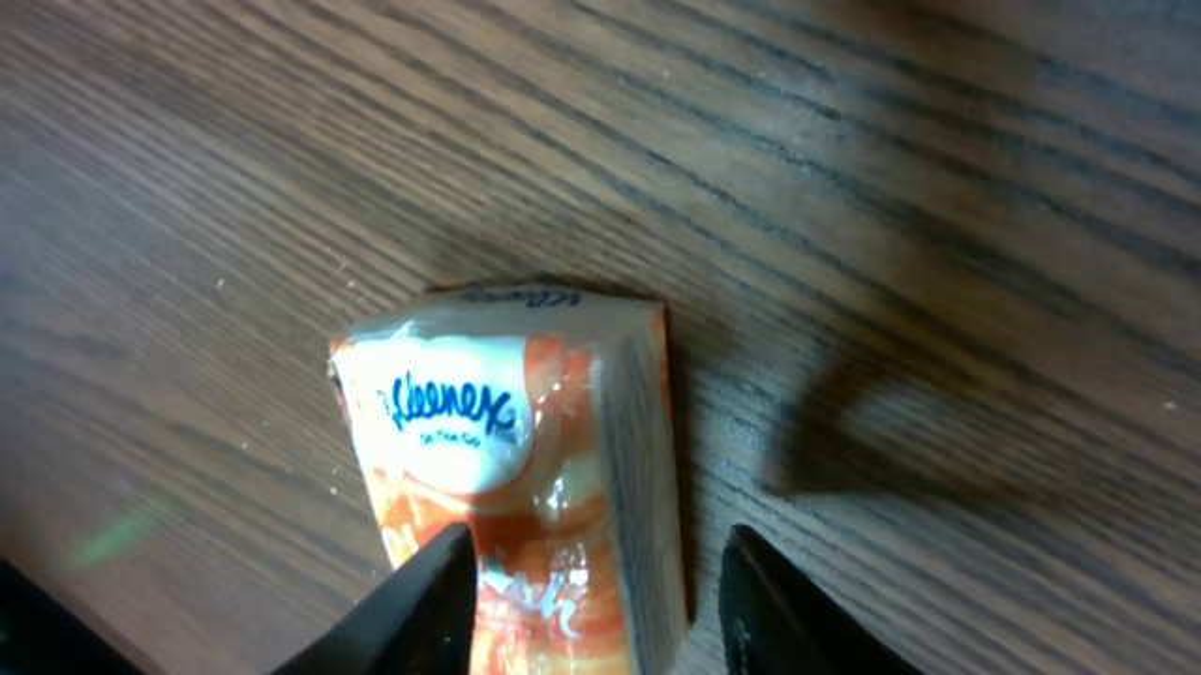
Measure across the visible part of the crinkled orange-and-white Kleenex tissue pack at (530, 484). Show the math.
True span ≈ 5.1 cm
Endpoints: (370, 496), (672, 474)
Apparent span = √((672 - 370)² + (496 - 474)²) = 303 px
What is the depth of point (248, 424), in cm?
16.1
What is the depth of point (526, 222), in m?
0.102
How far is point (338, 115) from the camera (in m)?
0.109
